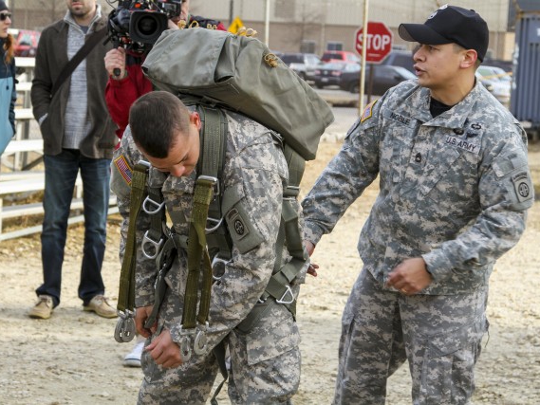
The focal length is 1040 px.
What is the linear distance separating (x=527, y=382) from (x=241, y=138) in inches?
133

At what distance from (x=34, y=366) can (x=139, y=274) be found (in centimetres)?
256

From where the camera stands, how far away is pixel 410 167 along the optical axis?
12.8 ft

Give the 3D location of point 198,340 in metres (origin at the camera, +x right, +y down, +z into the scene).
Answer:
(-0.23, 0.44, 3.33)

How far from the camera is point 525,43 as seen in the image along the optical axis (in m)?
21.4

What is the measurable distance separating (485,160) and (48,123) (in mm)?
3643

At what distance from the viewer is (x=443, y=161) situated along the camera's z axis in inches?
151

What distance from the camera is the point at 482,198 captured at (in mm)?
3774

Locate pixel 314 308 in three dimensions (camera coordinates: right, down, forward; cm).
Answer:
(33, 78, 767)

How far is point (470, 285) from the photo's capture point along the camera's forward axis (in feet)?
12.8

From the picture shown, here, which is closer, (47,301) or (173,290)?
(173,290)

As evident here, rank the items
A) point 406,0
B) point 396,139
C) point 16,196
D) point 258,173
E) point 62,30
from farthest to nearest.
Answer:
1. point 406,0
2. point 16,196
3. point 62,30
4. point 396,139
5. point 258,173

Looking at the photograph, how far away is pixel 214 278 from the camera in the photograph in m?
3.46

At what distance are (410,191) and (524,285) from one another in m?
5.08

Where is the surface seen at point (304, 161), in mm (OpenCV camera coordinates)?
(120, -143, 3662)

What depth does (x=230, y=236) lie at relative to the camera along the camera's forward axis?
347 centimetres

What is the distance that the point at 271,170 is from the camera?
3.39 meters

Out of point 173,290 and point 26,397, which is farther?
point 26,397

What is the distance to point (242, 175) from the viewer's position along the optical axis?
3334mm

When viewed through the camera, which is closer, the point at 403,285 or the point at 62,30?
the point at 403,285

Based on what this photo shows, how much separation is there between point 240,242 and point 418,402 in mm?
1062

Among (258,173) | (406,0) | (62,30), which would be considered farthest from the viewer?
(406,0)

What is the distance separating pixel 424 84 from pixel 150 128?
3.99 feet
